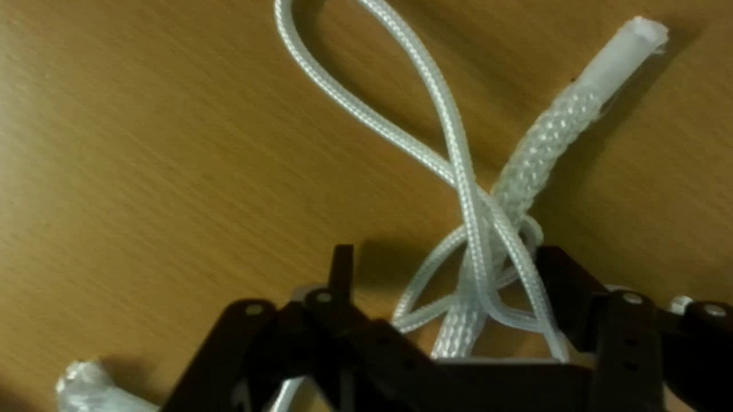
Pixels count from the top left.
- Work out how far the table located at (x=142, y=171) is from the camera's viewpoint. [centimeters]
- 16.5cm
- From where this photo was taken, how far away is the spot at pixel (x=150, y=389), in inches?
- 7.3in
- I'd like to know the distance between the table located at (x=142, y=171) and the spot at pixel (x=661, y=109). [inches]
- 7.6in
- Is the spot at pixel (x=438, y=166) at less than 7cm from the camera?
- no
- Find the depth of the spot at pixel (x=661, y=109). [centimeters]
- 14.9cm
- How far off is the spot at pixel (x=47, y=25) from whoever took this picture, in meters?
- 0.155m
